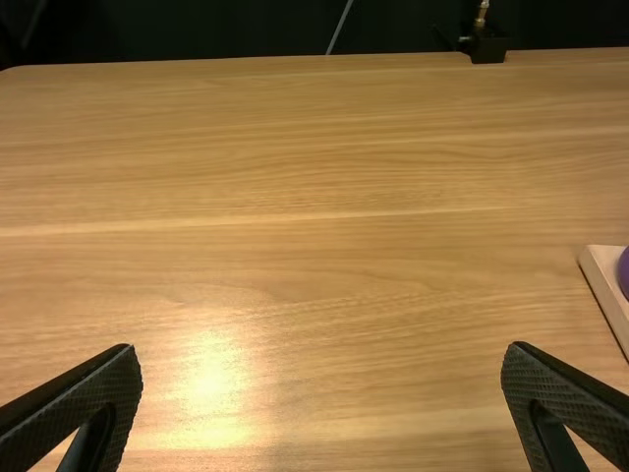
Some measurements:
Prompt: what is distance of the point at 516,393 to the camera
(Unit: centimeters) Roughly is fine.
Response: 8

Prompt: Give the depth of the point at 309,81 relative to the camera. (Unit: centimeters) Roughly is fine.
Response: 50

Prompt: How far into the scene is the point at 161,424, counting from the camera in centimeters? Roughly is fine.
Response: 20

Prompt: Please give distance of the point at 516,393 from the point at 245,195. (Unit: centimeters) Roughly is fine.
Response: 28

